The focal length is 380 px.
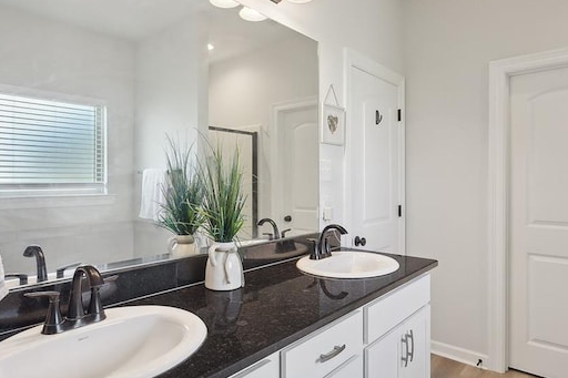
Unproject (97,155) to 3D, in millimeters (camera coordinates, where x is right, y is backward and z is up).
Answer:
(-587, -1180, 105)

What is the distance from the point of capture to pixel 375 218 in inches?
103

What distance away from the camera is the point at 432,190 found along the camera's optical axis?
2.82m

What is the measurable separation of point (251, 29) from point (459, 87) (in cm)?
166

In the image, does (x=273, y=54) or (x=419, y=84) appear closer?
(x=273, y=54)

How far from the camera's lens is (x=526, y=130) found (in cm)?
250

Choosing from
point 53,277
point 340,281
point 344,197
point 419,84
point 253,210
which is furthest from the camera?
point 419,84

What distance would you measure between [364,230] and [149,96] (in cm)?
164

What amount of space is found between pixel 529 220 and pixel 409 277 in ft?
4.65

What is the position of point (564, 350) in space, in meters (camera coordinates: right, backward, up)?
(1.70, -2.40, -0.98)

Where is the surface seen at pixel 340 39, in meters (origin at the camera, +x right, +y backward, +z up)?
(0.33, -2.26, 0.88)

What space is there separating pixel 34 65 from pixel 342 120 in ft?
5.25

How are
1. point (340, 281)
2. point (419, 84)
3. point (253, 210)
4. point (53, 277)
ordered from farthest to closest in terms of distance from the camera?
point (419, 84)
point (253, 210)
point (340, 281)
point (53, 277)

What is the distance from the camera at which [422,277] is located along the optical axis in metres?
1.73

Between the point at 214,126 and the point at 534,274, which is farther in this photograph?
the point at 534,274

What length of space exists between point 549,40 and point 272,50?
1754mm

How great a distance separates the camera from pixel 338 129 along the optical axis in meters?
2.22

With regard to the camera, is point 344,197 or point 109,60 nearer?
point 109,60

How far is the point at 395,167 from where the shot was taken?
112 inches

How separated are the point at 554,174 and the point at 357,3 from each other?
160cm

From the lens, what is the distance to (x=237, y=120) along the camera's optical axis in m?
1.68

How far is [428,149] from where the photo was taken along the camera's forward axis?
2.83 m

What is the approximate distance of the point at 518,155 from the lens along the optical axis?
253 cm
